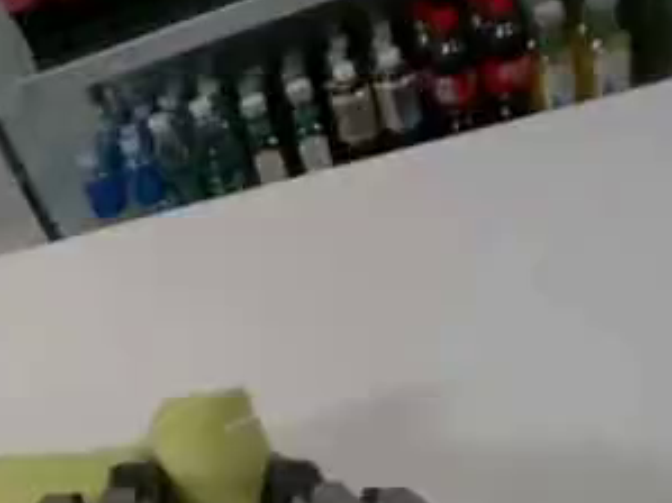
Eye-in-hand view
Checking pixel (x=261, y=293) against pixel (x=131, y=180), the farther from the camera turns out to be pixel (x=131, y=180).
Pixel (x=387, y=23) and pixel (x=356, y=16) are 0.3 ft apart.
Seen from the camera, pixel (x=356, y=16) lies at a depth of 4.3 ft.
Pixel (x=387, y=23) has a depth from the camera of 4.1 ft.
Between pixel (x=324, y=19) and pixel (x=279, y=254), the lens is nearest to pixel (x=279, y=254).
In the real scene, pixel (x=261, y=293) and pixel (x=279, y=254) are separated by 0.1 ft, point to point.
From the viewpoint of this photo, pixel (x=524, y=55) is 3.8 ft away.
